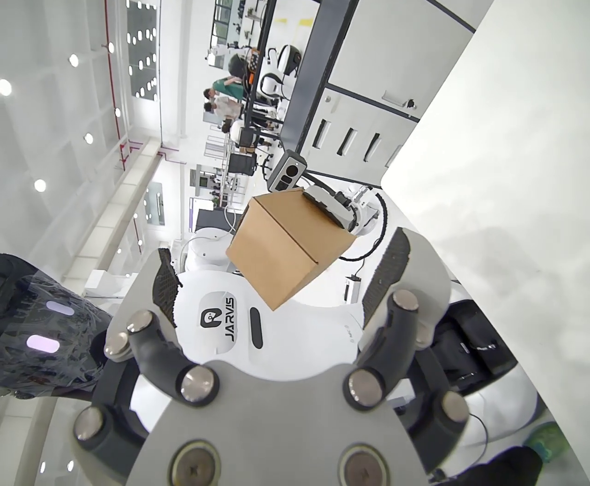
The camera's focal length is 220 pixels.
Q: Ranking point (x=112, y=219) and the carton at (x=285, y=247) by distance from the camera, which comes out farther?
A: Point (x=112, y=219).
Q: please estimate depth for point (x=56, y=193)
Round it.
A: 13 feet.
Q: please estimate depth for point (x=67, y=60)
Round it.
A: 12 feet.
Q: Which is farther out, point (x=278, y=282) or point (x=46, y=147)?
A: Point (x=46, y=147).
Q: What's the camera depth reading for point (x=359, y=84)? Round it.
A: 3 feet.
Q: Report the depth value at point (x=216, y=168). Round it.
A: 21 feet.
